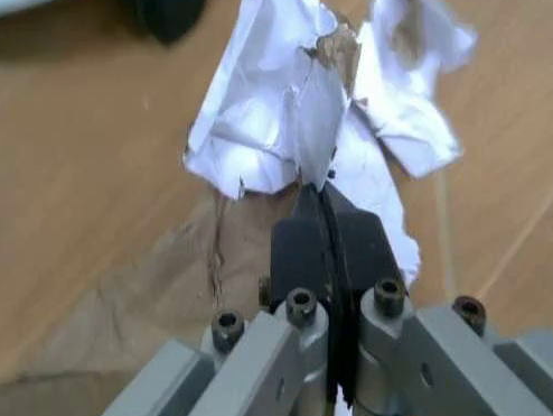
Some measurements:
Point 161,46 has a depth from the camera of 9.5 inches.
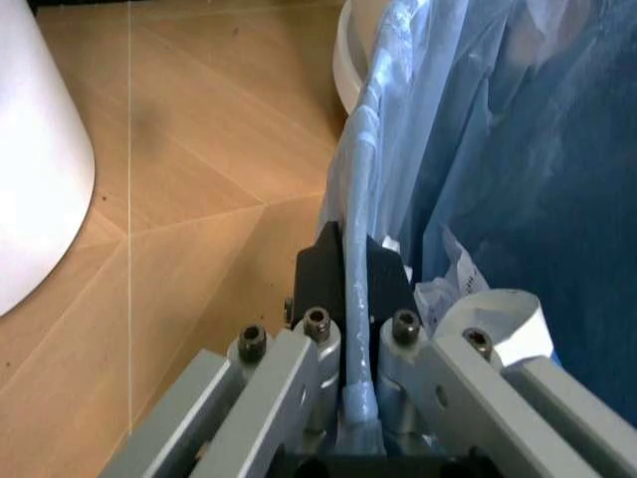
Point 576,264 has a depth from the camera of 8.2 inches.
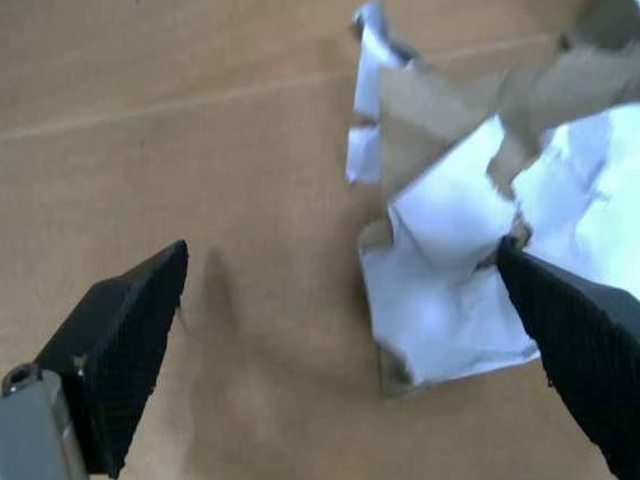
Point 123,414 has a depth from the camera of 3.0 inches.
